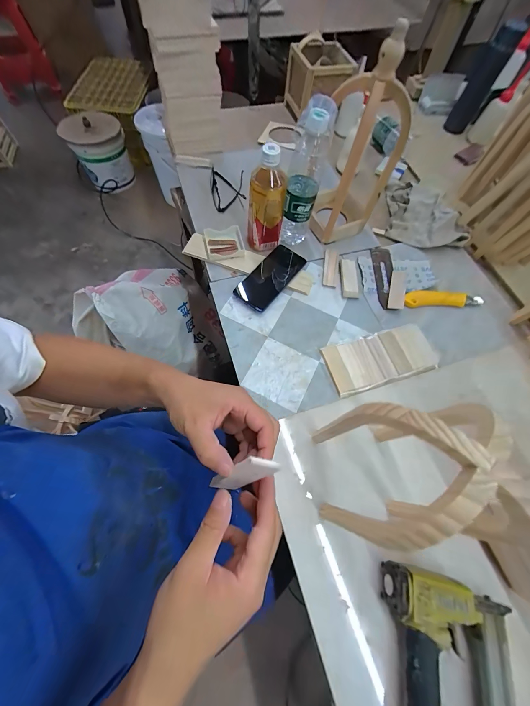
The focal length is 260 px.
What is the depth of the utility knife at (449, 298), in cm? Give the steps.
Edges: (404, 299), (481, 298)
Real size across the line of sight ≈ 16.2 cm
Apparent size = √((481 − 404)² + (299 − 298)²) = 77 px
Distance from the camera = focal length × real size ÷ apparent size = 260 × 16.2 ÷ 77 = 54.7 cm
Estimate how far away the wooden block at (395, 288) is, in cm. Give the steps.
Edges: (399, 271), (395, 310)
Real size across the line of sight ≈ 8.4 cm
Apparent size = √((399 − 395)² + (310 − 271)²) = 39 px
Distance from the camera = focal length × real size ÷ apparent size = 260 × 8.4 ÷ 39 = 56.0 cm
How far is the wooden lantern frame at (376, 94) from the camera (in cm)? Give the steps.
Edges: (397, 19), (359, 232)
Real size across the line of sight ≈ 41.0 cm
Apparent size = √((397 − 359)² + (232 − 19)²) = 216 px
Distance from the camera = focal length × real size ÷ apparent size = 260 × 41.0 ÷ 216 = 49.4 cm
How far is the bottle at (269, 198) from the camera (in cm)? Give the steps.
Edges: (271, 141), (262, 252)
Real size across the line of sight ≈ 21.6 cm
Apparent size = √((271 − 262)² + (252 − 141)²) = 111 px
Distance from the camera = focal length × real size ÷ apparent size = 260 × 21.6 ÷ 111 = 50.6 cm
